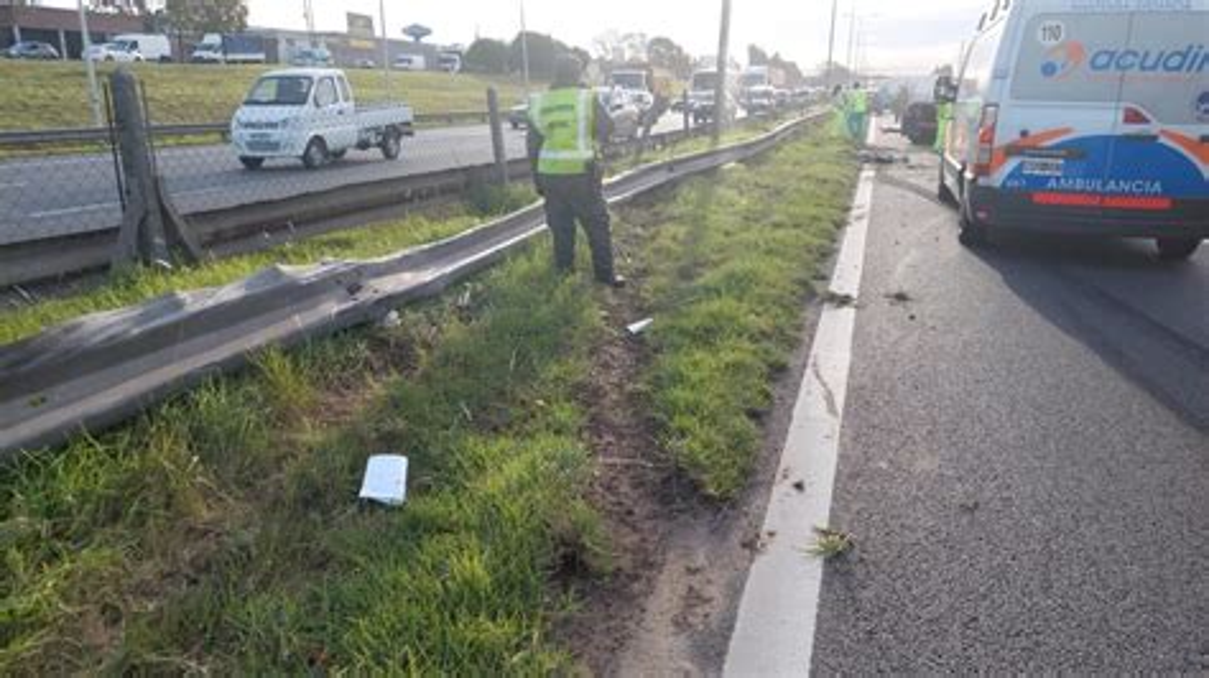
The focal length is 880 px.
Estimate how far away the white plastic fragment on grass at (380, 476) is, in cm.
349.0
